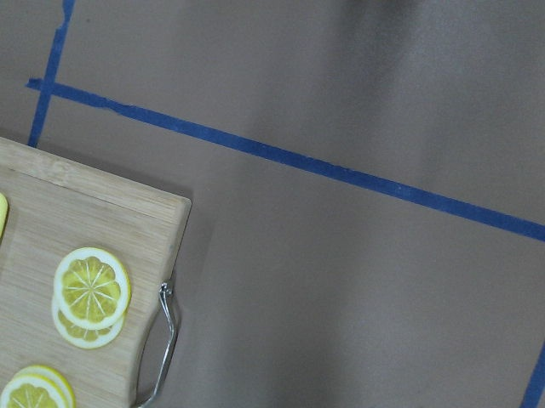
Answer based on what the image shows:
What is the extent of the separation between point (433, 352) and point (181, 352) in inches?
6.98

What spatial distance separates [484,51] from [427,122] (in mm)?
55

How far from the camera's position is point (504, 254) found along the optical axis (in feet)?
0.83

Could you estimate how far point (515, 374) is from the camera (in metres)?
0.25

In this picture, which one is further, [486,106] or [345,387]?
[345,387]

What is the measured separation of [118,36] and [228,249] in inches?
6.99

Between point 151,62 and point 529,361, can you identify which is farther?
point 151,62

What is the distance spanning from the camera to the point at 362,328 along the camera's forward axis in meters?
0.27

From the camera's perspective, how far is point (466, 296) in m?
0.26

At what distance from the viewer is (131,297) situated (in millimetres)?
277

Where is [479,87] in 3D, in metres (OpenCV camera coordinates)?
(0.131, -0.073, 0.250)

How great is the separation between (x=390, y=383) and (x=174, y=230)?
18.1 centimetres

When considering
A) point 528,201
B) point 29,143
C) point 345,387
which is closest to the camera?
point 528,201

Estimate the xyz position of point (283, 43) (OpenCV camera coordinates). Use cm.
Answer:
(0.7, -10.9, 27.0)

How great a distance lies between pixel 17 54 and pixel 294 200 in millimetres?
246

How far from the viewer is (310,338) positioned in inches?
10.86

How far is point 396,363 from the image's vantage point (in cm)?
26.7

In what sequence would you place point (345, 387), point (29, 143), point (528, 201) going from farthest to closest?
point (29, 143) > point (345, 387) > point (528, 201)

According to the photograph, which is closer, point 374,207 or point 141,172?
point 374,207

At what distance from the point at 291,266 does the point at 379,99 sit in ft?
0.42

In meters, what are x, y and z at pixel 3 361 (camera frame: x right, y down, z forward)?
(-0.203, 0.120, 0.295)

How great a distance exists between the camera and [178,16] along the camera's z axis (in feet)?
0.93

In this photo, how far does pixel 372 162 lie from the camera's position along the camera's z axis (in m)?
0.26
